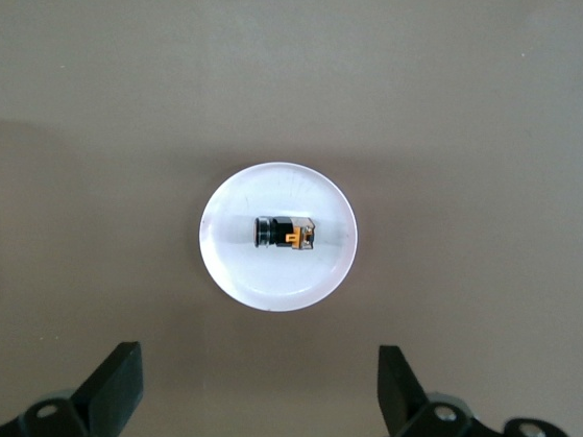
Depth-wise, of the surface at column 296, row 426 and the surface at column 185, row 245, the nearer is the surface at column 185, row 245.
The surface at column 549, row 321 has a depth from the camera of 0.53m.
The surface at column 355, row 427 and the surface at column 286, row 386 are 0.12m apart.
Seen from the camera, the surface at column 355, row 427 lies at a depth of 0.57m.
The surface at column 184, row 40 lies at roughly 0.43m from the camera.
